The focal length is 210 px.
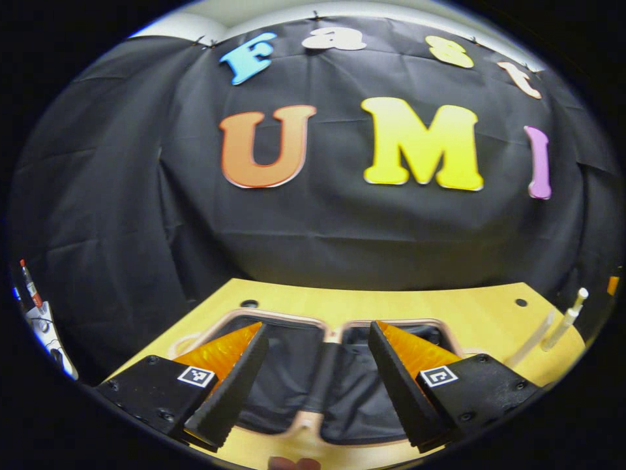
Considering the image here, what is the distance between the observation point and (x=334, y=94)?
0.436 meters

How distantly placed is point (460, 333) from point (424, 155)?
0.502 metres

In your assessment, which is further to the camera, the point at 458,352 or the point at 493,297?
the point at 493,297

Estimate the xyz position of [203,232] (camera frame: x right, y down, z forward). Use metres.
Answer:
(-0.365, -0.009, 0.622)

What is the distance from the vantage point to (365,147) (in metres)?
0.469

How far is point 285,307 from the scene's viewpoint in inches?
19.25

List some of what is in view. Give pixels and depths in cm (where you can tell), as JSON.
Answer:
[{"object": "pump bottle", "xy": [566, 318]}, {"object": "worktop", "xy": [469, 313], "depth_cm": 38.5}, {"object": "suitcase", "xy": [325, 391], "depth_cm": 19.5}]

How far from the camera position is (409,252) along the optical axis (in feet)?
1.690

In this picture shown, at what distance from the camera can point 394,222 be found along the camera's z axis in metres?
0.503

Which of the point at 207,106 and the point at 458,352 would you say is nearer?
the point at 458,352

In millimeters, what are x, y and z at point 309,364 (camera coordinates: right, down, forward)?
(-9, 228, 263)

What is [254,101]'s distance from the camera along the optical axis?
1.583ft

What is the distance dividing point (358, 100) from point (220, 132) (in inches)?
16.91

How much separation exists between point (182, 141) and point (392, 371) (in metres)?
0.782

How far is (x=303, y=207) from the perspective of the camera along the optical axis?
0.549m

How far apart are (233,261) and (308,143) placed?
0.476 m

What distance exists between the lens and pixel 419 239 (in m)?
0.497

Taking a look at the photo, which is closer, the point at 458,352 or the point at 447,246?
the point at 458,352
